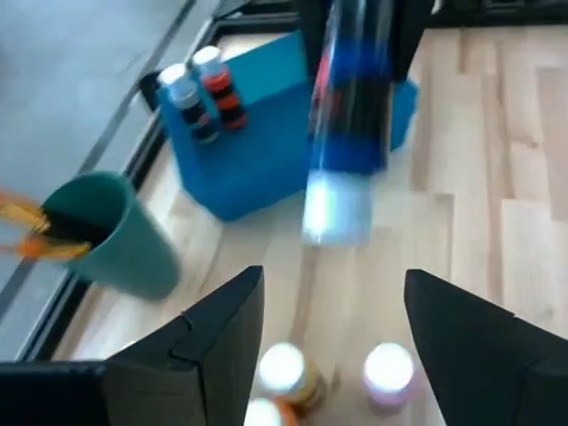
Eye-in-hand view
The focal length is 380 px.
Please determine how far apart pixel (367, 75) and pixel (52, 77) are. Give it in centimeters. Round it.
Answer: Estimated: 268 cm.
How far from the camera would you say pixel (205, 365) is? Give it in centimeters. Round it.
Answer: I'd estimate 6 cm.
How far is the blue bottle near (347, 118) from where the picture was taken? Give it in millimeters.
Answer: Looks like 127 mm.
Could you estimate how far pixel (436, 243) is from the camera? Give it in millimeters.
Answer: The camera is 356 mm from pixel (436, 243).
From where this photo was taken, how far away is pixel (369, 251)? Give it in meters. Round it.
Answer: 0.37 m or so.
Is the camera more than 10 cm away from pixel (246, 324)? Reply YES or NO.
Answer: NO
